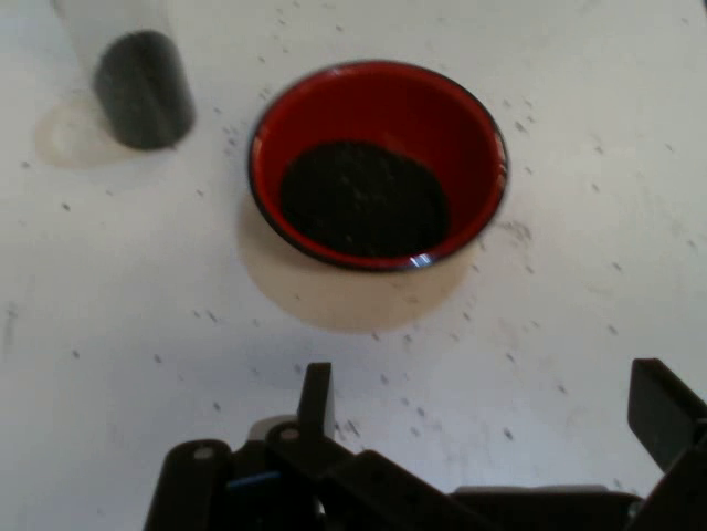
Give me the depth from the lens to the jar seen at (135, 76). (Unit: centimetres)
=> 41.8 centimetres.
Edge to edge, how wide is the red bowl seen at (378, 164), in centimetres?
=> 15.0 centimetres or so.
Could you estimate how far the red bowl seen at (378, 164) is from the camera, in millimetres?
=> I'd say 442 millimetres.
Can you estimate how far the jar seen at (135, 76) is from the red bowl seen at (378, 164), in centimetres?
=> ~16.2 centimetres
